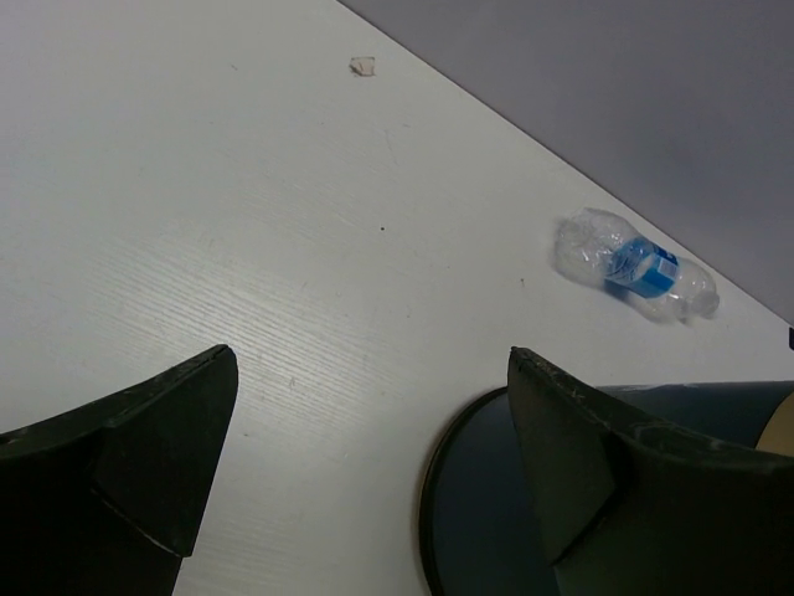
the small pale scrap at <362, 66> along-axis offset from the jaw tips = 39.0 cm
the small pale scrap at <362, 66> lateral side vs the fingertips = left
